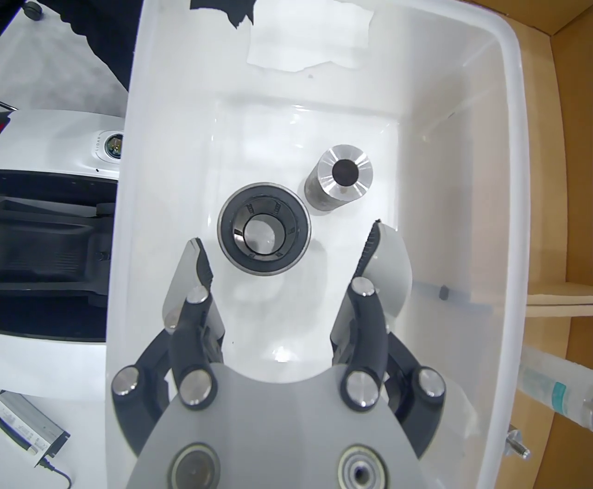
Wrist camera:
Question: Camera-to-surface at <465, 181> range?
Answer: 13.3 cm

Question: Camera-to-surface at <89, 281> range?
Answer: 46.6 cm

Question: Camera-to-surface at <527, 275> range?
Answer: 10.1 cm

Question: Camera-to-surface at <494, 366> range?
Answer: 10.7 cm

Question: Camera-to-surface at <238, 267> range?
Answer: 11.8 cm

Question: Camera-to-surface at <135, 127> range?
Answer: 9.5 cm

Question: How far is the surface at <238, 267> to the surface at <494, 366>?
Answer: 14.5 cm

